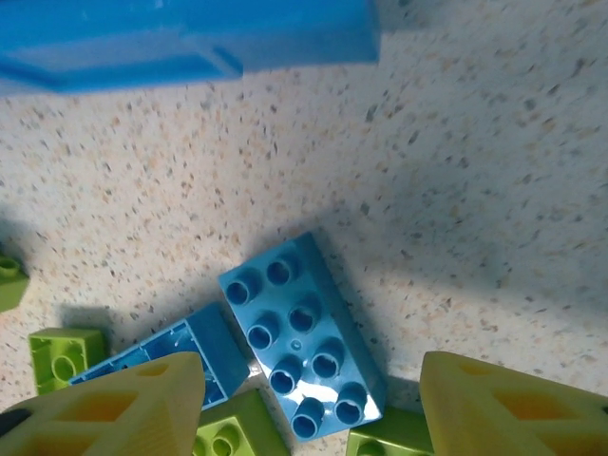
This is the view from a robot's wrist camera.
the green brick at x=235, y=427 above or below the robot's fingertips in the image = below
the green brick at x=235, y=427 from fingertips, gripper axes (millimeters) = left: 27 / down: 50 / forward: 20
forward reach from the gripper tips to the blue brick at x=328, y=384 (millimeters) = 18
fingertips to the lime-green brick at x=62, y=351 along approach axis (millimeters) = 55
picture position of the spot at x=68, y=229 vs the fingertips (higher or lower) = higher
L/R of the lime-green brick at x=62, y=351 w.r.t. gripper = left
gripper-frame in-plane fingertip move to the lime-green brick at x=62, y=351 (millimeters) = left: 111 / down: 49
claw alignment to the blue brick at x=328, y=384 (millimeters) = right: 6 / down: 25
